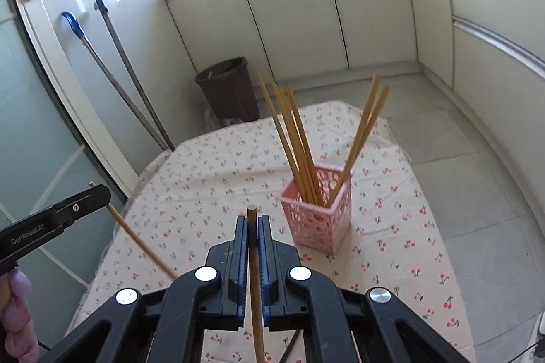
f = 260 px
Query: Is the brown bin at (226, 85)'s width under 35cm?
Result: Yes.
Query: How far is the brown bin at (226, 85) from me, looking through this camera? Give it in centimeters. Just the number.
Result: 105.6
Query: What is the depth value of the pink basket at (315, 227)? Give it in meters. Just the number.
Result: 0.307
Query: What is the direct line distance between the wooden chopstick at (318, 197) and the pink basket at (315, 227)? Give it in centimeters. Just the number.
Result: 4.6
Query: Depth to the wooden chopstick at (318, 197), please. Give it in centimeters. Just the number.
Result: 33.6
